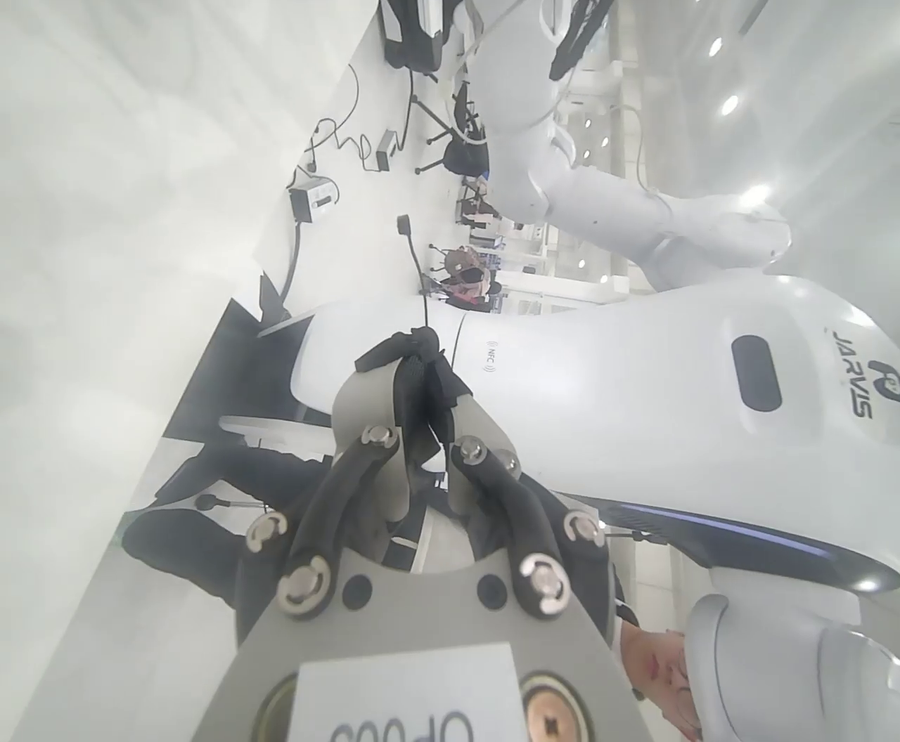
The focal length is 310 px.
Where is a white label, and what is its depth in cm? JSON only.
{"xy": [460, 694], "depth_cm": 4.6}
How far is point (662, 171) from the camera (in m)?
4.527
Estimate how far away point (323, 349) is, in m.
0.363
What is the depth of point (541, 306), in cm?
457.4
